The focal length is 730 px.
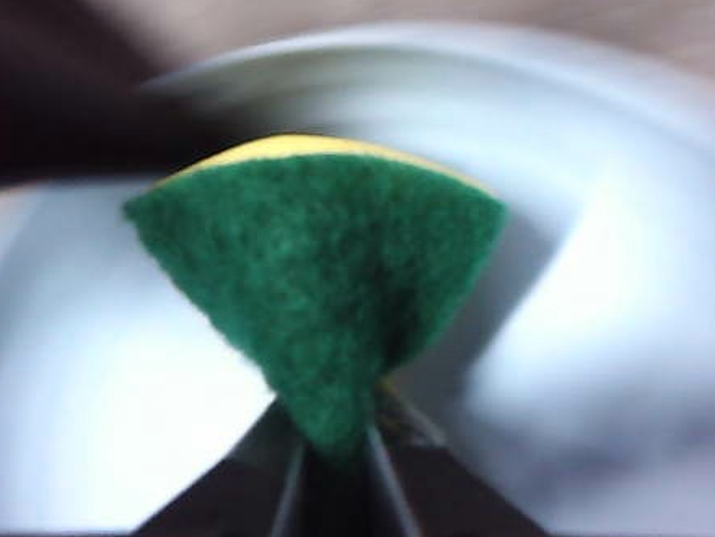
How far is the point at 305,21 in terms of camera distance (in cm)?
31.5

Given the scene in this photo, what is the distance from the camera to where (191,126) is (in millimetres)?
200

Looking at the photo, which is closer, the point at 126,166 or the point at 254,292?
the point at 254,292

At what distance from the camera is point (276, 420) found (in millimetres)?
111

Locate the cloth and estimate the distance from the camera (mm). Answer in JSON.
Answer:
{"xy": [323, 269], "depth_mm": 118}

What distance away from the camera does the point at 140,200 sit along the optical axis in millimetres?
139

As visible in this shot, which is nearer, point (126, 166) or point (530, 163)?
point (126, 166)

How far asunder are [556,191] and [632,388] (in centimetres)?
6.5

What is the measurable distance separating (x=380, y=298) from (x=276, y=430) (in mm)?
29

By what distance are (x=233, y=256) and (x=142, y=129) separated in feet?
0.253

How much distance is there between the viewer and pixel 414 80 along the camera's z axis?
0.234 meters

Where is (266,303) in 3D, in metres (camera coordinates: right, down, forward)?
(-0.015, 0.006, 0.118)

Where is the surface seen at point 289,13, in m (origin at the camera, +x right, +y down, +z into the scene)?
(-0.030, -0.112, 0.319)

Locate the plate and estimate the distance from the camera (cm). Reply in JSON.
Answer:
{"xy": [614, 318], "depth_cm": 22.8}

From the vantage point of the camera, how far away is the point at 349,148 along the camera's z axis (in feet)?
0.577

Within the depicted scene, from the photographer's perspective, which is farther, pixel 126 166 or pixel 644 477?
pixel 644 477

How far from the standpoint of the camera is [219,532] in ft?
0.263

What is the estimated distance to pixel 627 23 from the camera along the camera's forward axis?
0.966 ft
